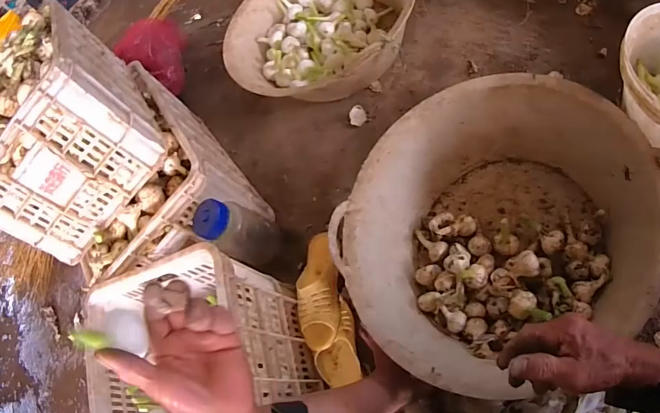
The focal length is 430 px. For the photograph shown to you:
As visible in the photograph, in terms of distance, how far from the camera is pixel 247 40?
1129 millimetres

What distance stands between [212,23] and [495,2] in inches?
42.61

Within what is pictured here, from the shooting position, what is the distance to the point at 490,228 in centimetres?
77.1

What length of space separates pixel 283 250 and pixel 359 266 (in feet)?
0.659

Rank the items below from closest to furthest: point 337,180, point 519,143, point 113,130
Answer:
point 113,130
point 519,143
point 337,180

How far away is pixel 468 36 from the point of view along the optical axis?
961mm

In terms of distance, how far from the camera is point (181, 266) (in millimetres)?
713

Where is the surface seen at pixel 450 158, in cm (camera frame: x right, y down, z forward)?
(23.7, -9.1, 82.8)

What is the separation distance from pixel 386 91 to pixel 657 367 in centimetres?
85.4

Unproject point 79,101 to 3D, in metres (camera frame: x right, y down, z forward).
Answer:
(-0.405, -0.155, 0.598)

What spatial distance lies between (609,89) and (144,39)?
4.023ft

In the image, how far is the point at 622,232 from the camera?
0.621m

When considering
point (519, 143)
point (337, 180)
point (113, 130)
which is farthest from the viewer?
point (337, 180)

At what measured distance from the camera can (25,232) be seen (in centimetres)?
67.5

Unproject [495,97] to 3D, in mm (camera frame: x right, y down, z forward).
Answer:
(303, -192, 729)

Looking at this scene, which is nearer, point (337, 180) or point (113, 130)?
point (113, 130)

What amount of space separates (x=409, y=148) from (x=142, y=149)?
48.7cm

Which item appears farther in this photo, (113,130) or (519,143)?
(519,143)

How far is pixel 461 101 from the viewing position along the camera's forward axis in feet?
2.432

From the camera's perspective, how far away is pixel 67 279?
4.253 feet

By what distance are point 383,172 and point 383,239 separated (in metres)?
0.119

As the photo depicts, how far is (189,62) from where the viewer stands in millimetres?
1409
